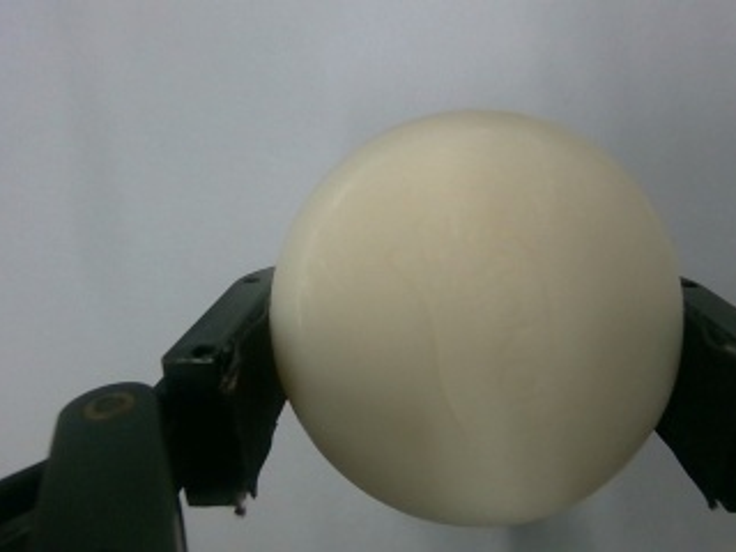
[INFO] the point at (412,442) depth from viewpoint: 63 mm.
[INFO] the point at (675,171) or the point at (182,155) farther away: The point at (182,155).
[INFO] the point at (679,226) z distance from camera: 125 mm.
